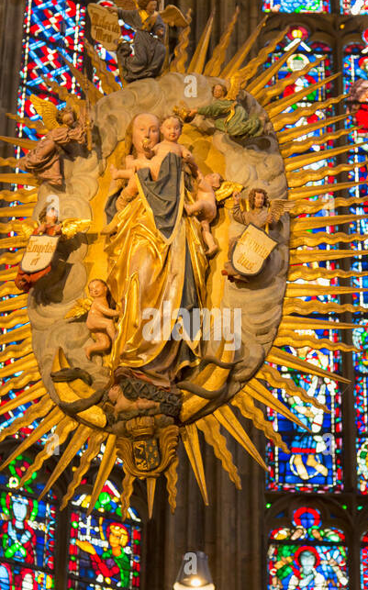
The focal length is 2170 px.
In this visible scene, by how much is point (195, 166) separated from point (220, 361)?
3.94ft

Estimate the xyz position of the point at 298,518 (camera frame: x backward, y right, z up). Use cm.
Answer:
(-1617, 86, -167)

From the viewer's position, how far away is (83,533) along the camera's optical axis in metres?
15.5

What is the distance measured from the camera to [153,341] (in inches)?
408

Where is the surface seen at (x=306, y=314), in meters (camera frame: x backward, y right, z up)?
(-10.88, 0.62, -0.10)

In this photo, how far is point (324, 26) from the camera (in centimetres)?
1835

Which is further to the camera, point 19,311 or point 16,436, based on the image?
point 16,436

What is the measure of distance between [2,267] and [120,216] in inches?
157

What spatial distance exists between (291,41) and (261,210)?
24.8ft

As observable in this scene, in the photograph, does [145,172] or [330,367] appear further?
[330,367]

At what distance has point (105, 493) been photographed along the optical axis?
15845 mm

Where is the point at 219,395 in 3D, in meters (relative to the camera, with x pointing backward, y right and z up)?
(-10.36, 0.17, -0.48)

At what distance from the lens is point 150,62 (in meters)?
11.3

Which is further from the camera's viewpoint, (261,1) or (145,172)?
(261,1)

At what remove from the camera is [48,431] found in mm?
11056

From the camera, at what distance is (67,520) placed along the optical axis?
15481 millimetres

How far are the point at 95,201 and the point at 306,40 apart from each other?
25.1ft

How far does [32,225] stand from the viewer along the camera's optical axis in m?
11.0

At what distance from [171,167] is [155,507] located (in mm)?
4982

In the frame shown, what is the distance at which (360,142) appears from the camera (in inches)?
693

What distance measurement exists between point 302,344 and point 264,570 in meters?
5.24
